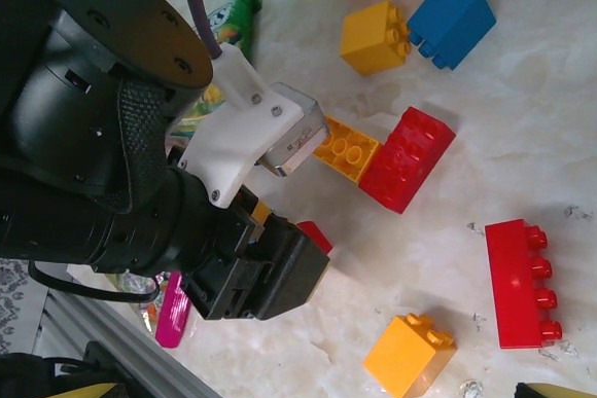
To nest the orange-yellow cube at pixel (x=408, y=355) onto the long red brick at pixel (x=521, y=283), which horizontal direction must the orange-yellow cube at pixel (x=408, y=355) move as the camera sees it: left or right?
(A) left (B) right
(B) right
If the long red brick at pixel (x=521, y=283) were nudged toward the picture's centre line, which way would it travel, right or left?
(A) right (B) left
(B) left
